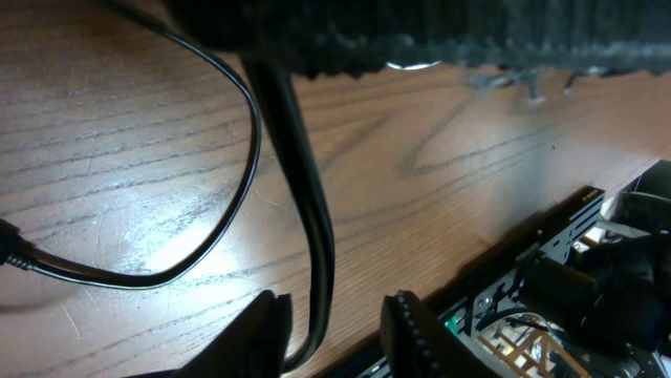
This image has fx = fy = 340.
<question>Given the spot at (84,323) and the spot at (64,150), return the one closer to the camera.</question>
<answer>The spot at (64,150).</answer>
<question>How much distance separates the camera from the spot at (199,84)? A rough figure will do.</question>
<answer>16 cm.</answer>
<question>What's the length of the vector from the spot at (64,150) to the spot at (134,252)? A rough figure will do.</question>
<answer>6 cm.</answer>
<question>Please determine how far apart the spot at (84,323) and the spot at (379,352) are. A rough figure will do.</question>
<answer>23 cm.</answer>
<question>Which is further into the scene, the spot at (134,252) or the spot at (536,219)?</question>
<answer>The spot at (536,219).</answer>
